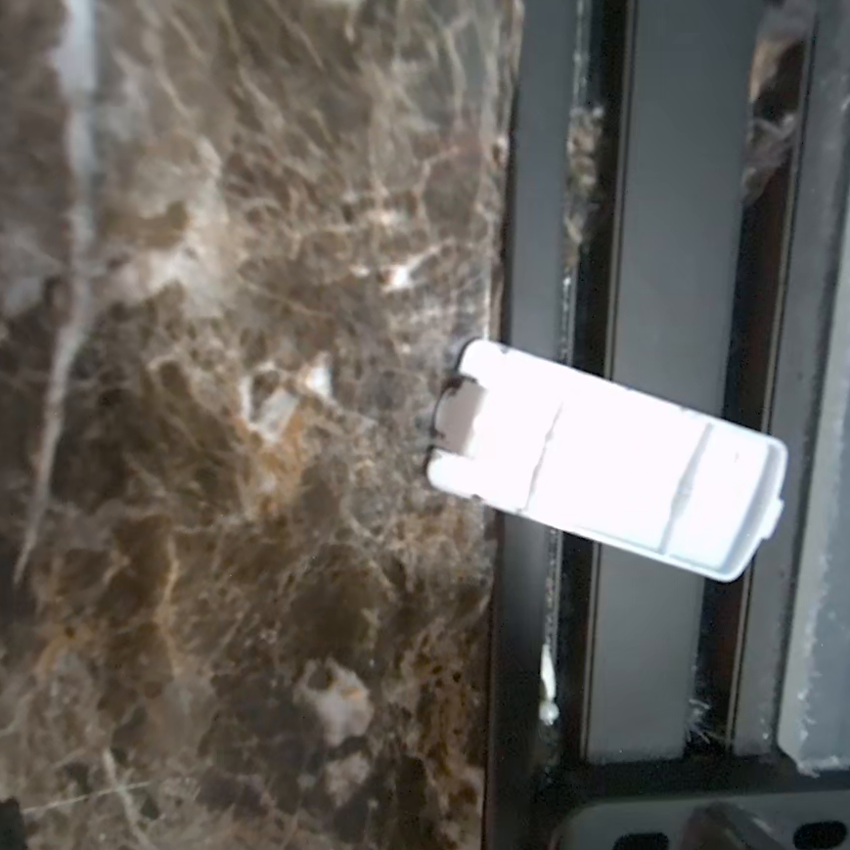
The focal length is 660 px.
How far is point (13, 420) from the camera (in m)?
0.110
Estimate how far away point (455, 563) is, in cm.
12.0
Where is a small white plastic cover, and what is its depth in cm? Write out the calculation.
Position in the image: (588, 457)
Edges: (437, 406), (777, 518)
Span in the image = √((777 - 437)² + (518 - 406)²) = 358 px
Actual span ≈ 6.4 cm
Distance from the camera = focal length × actual span / span in the image = 660 × 6.4 / 358 = 11.8 cm
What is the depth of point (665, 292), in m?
0.113
